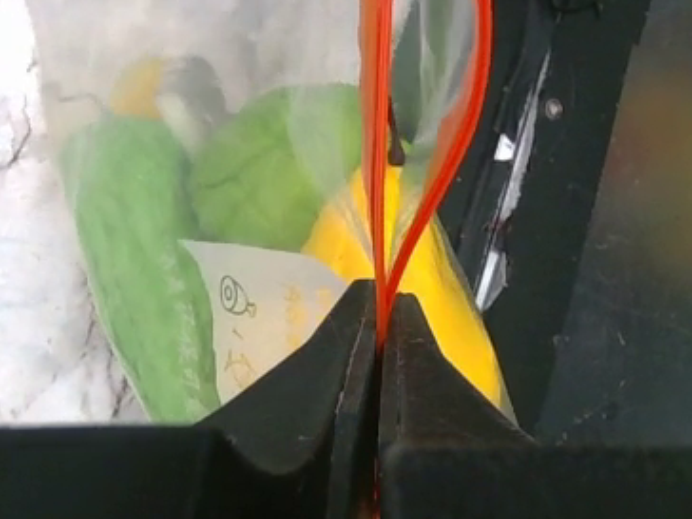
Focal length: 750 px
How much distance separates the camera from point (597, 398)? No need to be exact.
44 centimeters
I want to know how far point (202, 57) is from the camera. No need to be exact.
36 centimeters
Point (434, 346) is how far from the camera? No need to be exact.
11 centimeters
